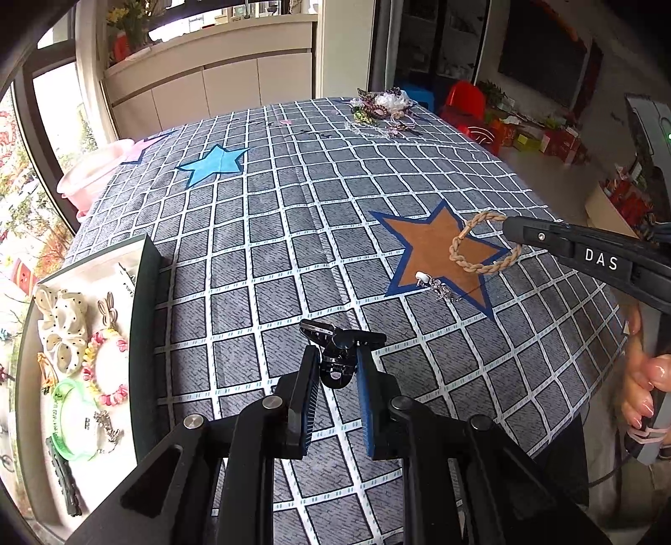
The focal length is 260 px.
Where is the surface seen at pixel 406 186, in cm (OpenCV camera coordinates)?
(8.4, -12.5, 30.0)

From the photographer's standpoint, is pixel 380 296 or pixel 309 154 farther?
pixel 309 154

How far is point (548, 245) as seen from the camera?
0.422 feet

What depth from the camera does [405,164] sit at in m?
0.333

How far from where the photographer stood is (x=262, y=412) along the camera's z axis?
73 mm

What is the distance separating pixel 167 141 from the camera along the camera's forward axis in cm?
40.3

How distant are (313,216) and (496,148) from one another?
5.635ft

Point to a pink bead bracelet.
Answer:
(107,367)

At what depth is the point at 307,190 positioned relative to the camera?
0.924 ft

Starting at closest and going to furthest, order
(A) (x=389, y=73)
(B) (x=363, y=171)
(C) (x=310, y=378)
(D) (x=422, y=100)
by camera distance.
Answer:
(C) (x=310, y=378)
(B) (x=363, y=171)
(A) (x=389, y=73)
(D) (x=422, y=100)

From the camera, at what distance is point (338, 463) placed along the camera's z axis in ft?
0.443

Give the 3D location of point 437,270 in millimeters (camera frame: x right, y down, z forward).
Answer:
(90, -15, 225)

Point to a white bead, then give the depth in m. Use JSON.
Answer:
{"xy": [422, 277], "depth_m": 0.209}

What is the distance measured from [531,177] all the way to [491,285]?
2.116 meters

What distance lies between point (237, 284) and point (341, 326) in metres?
0.094

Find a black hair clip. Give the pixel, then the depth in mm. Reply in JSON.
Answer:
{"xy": [342, 350], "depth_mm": 119}

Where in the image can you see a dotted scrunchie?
[63,331]

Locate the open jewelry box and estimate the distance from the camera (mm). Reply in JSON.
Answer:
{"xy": [145, 277], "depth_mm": 177}

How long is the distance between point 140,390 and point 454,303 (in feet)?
0.831

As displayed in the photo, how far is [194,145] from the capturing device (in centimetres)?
37.1

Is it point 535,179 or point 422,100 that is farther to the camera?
point 535,179

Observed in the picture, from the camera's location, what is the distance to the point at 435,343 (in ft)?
0.609

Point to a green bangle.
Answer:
(69, 419)
